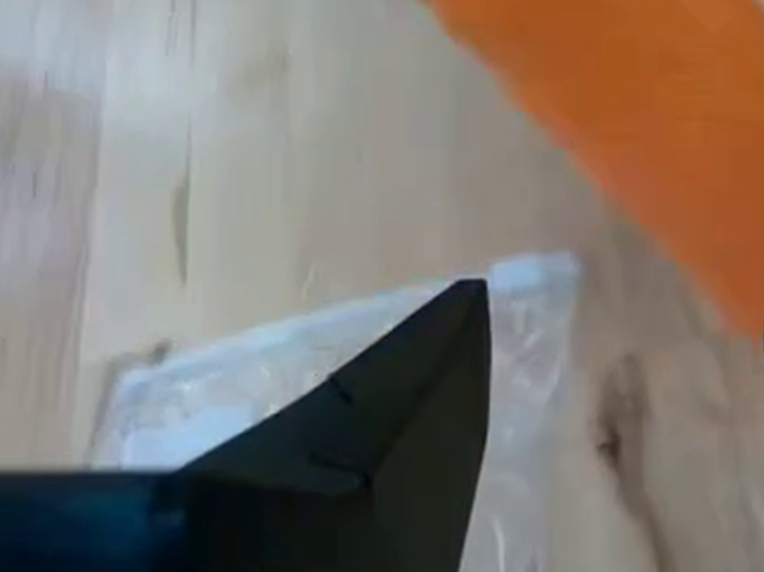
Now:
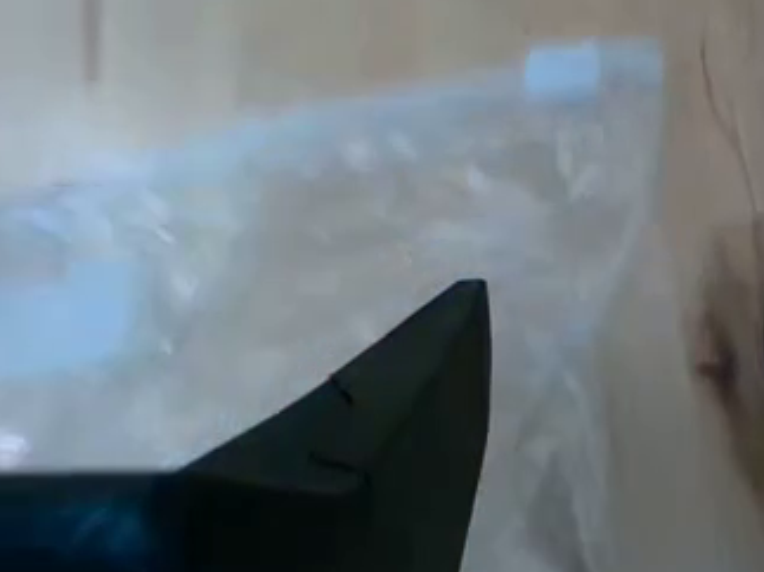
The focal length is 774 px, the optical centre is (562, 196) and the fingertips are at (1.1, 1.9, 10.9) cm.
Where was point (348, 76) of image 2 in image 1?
[374, 274]
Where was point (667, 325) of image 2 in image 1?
[580, 421]
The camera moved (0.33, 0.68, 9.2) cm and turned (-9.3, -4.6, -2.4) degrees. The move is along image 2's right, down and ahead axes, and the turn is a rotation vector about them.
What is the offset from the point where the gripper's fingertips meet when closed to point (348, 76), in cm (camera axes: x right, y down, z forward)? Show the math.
Same point in image 1: (374, 274)
Lens distortion: small
Without the rotation = (374, 274) rotated by (9.3, 4.6, 2.4) degrees = (439, 141)
Shift in x = 439 − 348 = 91 px
Pixels from centre = 439 − 562 = -123 px
Depth = (focal length × move right − pixels from centre × move ahead) ÷ shift = (774 × 0.33 − (-123) × 9.2) ÷ 91 = (255.42 − (-1131.6)) ÷ 91 = 1387.02 ÷ 91 = 15.2 cm
Right of the camera = (x − centre x) × depth ÷ focal length = (348 − 562) × 15.2 ÷ 774 = -4.2 cm
Down from the camera = (y − centre y) × depth ÷ focal length = (76 − 196) × 15.2 ÷ 774 = -2.4 cm
From the fingertips = (right, down, depth) − fingertips = (-4.2, -2.4, 15.2) − (1.1, 1.9, 10.9) = (-5.3, -4.3, 4.3) cm
Would closing now pinch that exact spot? no
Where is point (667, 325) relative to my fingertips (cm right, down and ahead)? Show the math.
Same point in image 1: (580, 421)
Lens distortion: small
Without the rotation = (580, 421) rotated by (9.3, 4.6, 2.4) degrees = (634, 292)
Shift in x = 634 − 667 = -33 px
Pixels from centre = 634 − 562 = 72 px
Depth = (focal length × move right − pixels from centre × move ahead) ÷ shift = (774 × 0.33 − 72 × 9.2) ÷ (-33) = (255.42 − 662.4) ÷ (-33) = -406.98 ÷ (-33) = 12.3 cm
Right of the camera = (x − centre x) × depth ÷ focal length = (667 − 562) × 12.3 ÷ 774 = 1.7 cm
Down from the camera = (y − centre y) × depth ÷ focal length = (325 − 196) × 12.3 ÷ 774 = 2.1 cm
From the fingertips = (right, down, depth) − fingertips = (1.7, 2.1, 12.3) − (1.1, 1.9, 10.9) = (0.6, 0.2, 1.4) cm
Would closing now pinch that exact spot? maybe
